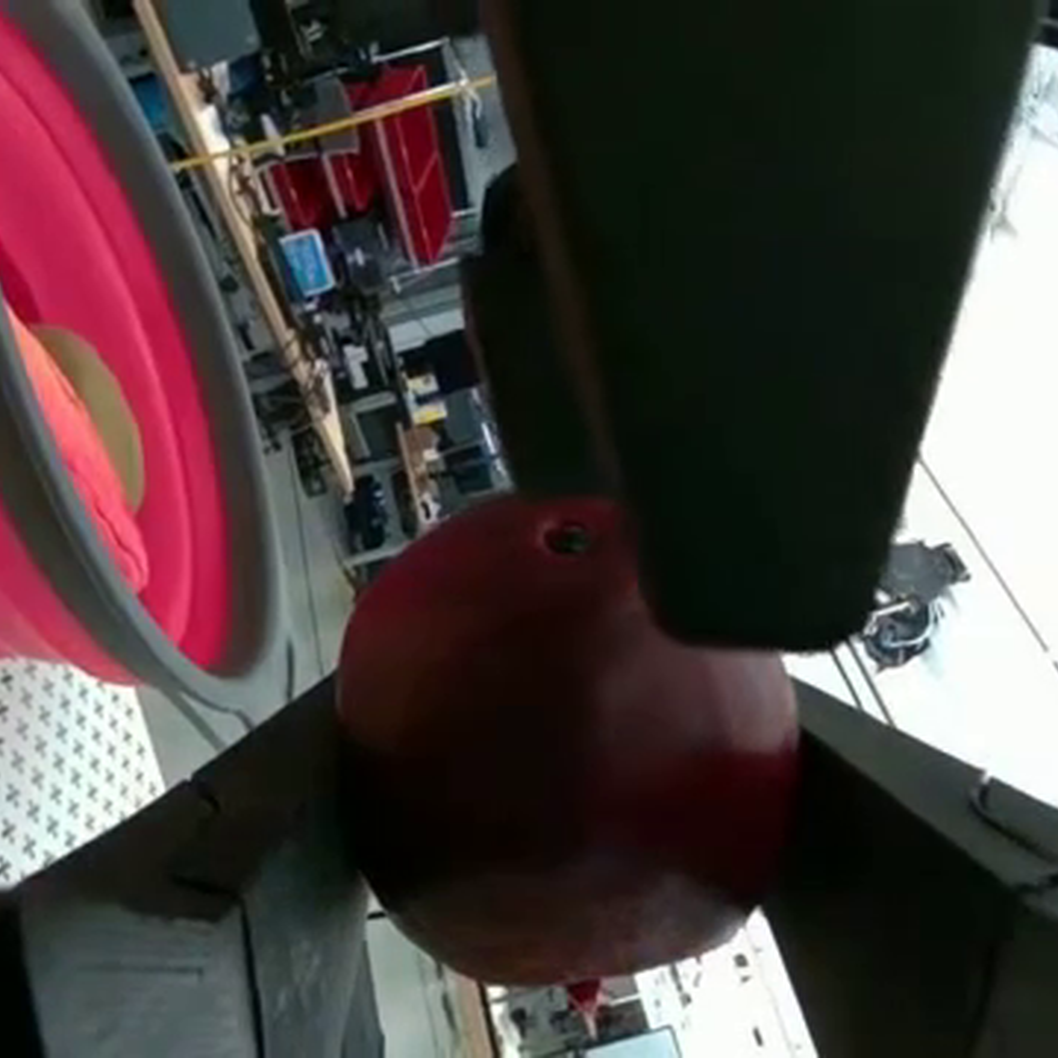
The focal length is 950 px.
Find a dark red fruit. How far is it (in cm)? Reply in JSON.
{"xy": [571, 747], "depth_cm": 7.5}
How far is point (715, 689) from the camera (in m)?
0.077
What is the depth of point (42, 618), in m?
0.196
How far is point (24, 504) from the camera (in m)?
0.170
